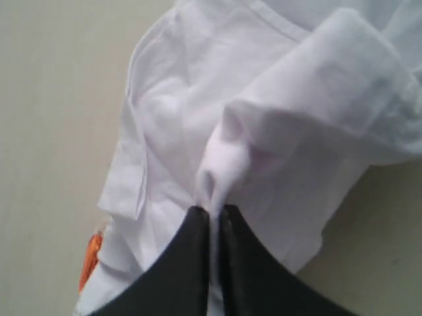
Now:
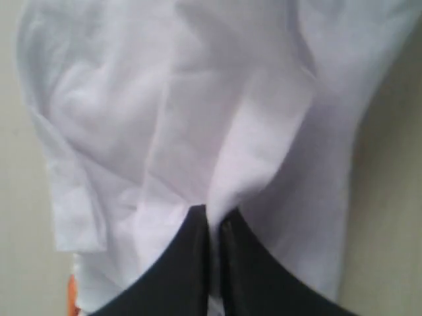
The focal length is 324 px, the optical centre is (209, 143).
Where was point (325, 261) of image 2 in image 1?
out of view
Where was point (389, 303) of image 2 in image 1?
out of view
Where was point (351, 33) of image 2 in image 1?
out of view
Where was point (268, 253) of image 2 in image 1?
on the gripper
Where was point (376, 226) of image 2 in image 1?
out of view
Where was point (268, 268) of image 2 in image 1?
on the gripper
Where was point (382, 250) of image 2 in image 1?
out of view
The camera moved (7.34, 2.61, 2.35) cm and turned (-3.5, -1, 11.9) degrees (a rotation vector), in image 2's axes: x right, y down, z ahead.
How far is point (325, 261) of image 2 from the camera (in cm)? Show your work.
In image 1: out of view, so can't triangulate
Depth by eye ≈ 14.0 cm
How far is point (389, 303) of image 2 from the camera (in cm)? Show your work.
In image 1: out of view, so can't triangulate
Depth by eye ≈ 13.7 cm
